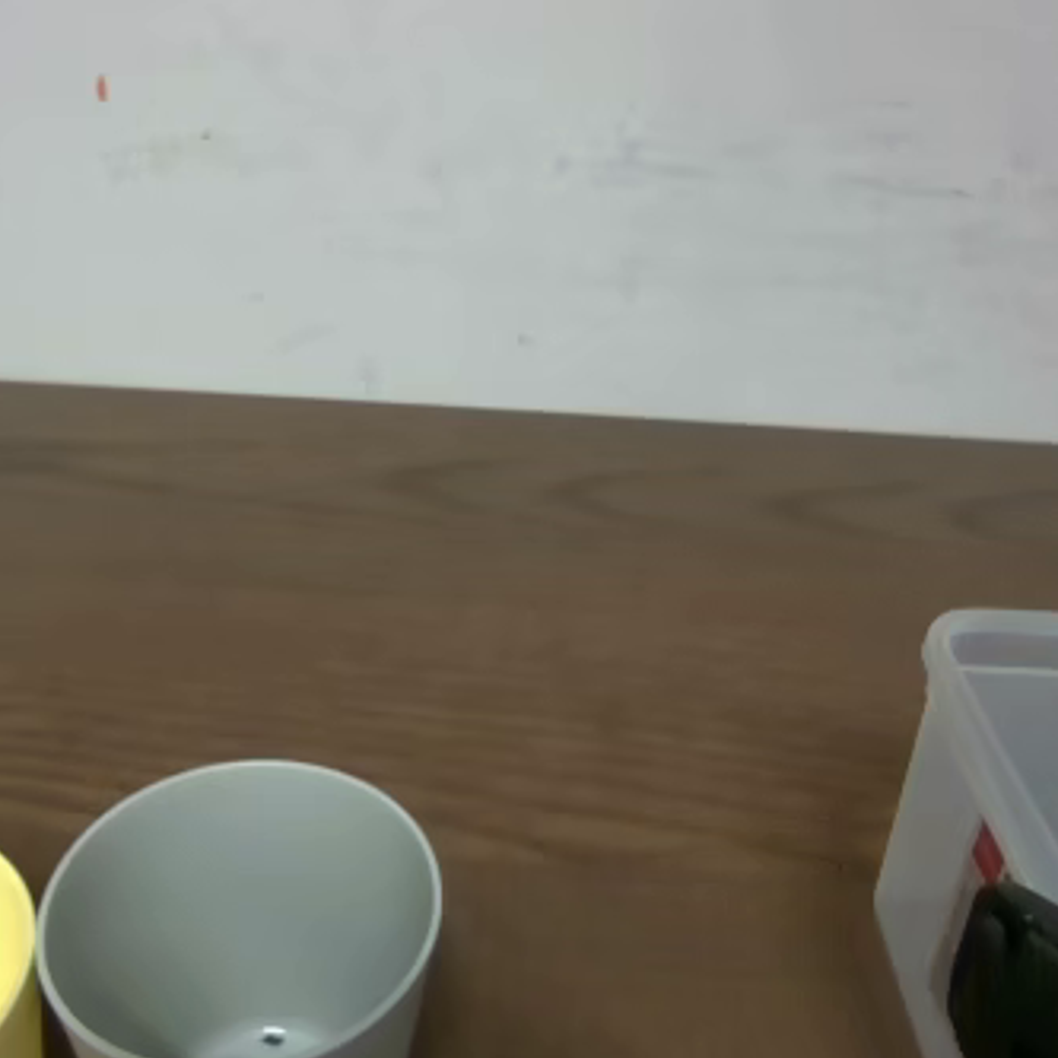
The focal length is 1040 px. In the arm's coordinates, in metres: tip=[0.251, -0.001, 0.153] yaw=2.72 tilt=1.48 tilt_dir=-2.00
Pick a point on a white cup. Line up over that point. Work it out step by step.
White cup: at (239, 910)
Going straight down, the gripper lands: below the picture
Gap right in the picture: about -0.046 m
Gap up in the picture: about 0.108 m
Picture right, in the arm's axes = (cos(yaw), sin(yaw)) = (cos(2.72), sin(2.72)) = (-0.912, 0.409)
Picture up, in the arm's axes = (-sin(yaw), cos(yaw)) = (-0.409, -0.912)
Move = gap right * picture right + gap up * picture up = -0.046 * (-0.912, 0.409) + 0.108 * (-0.409, -0.912) = (-0.002, -0.117) m
New position = tip + move = (0.251, -0.001) + (-0.002, -0.117) = (0.249, -0.118) m
Length of the move = sqrt((-0.002)^2 + (-0.117)^2) = 0.117 m
Lined up before moving (within 0.02 m)? 0.117 >= 0.02, so no
